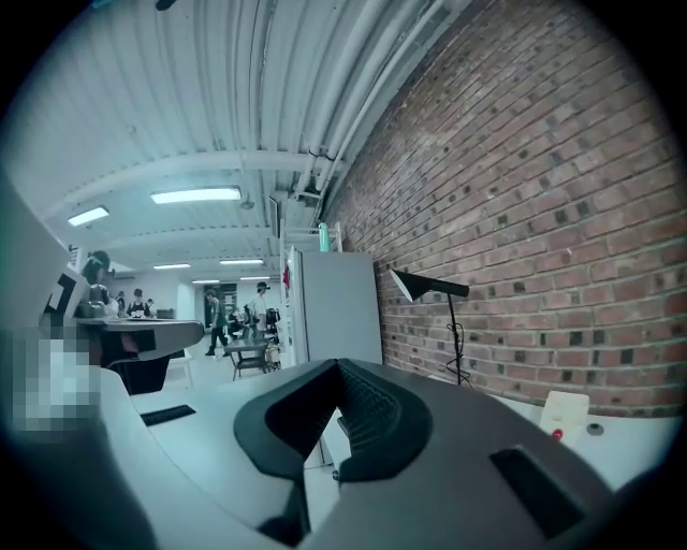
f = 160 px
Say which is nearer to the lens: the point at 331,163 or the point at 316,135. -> the point at 316,135
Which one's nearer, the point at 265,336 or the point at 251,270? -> the point at 265,336
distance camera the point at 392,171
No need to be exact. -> 0.9 metres
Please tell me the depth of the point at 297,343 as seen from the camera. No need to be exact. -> 0.8 metres
